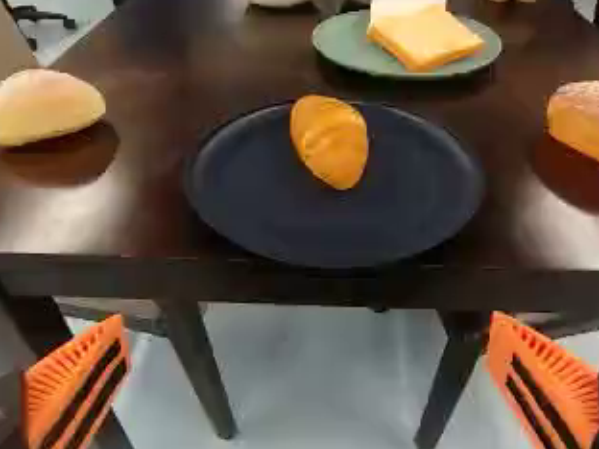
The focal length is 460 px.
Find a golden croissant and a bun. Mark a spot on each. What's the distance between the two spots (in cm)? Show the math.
Golden croissant: at (331, 142), depth ≈ 38.5 cm
Bun: at (41, 110), depth ≈ 43.5 cm
Gap in the image plane ≈ 27.6 cm
Depth gap = 43.5 - 38.5 = 5.0 cm
Straight-line distance = √(gap in the image plane² + depth gap²) = √(27.6² + 5.0²) = 28.0 cm
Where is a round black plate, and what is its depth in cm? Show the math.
Pixel: (242, 196)
Edges: (185, 186), (482, 186)
Size in pixels = 482 - 185 = 297 px
Physical size ≈ 24.6 cm
Distance = focal length × physical size / size in pixels = 460 × 24.6 / 297 = 38.1 cm
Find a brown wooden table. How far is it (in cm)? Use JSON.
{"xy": [156, 66], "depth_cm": 60.7}
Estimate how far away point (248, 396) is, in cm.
101.0
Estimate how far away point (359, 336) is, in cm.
112.1
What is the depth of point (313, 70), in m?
0.59
